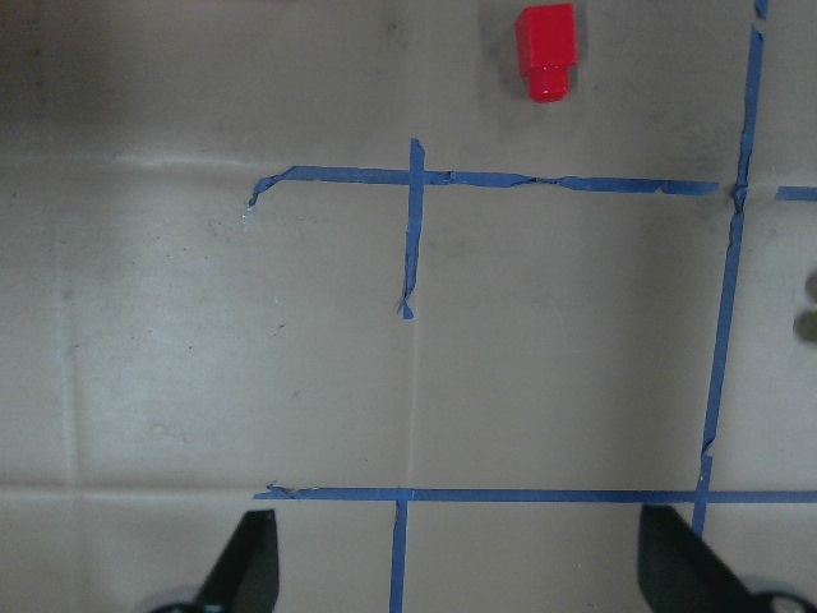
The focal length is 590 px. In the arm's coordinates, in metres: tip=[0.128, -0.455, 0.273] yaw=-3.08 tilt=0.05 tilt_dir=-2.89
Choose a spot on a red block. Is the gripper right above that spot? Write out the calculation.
Red block: pixel (545, 28)
Where the gripper would land: (408, 346)
Error right in the picture ≈ 0.092 m
Error up in the picture ≈ 0.211 m
Picture right, in the arm's axes = (cos(yaw), sin(yaw)) = (cos(-3.08), sin(-3.08)) = (-0.998, -0.062)
Picture up, in the arm's axes = (-sin(yaw), cos(yaw)) = (0.062, -0.998)
Move = error right * picture right + error up * picture up = 0.092 * (-0.998, -0.062) + 0.211 * (0.062, -0.998) = (-0.079, -0.216) m
Goal = tip + move = (0.128, -0.455) + (-0.079, -0.216) = (0.049, -0.671) m
Distance to move = sqrt((-0.079)^2 + (-0.216)^2) = 0.230 m
Lined up (within 0.02 m)? 0.230 >= 0.02, so no
